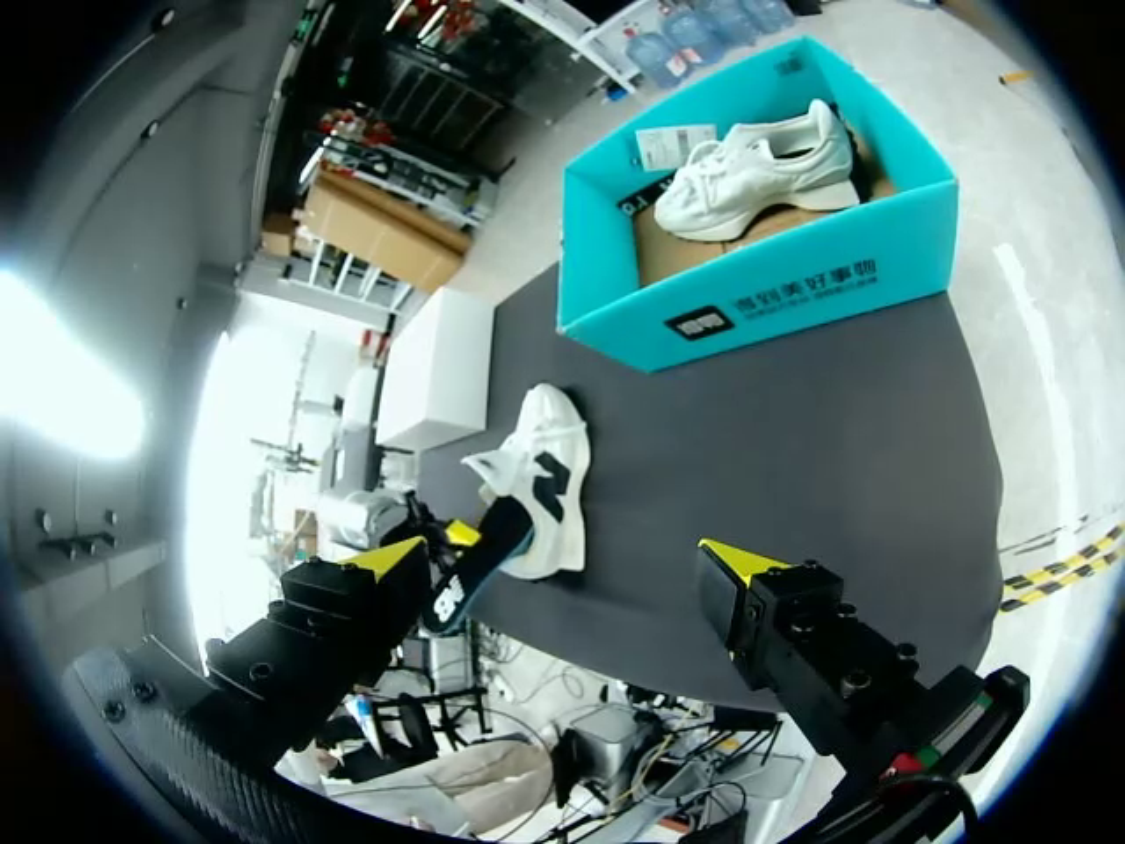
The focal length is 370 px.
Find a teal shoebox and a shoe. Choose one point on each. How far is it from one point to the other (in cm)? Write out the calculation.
Teal shoebox: pixel (846, 255), depth: about 20.8 cm
Shoe: pixel (540, 465), depth: about 50.1 cm
Gap in the image plane: about 31.6 cm
Depth gap = 50.1 - 20.8 = 29.3 cm
Total distance = sqrt(gap in the image plane^2 + depth gap^2) = sqrt(31.6^2 + 29.3^2) = 43.1 cm
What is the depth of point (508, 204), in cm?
284.8
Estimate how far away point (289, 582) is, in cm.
6.1
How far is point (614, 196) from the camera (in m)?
0.504
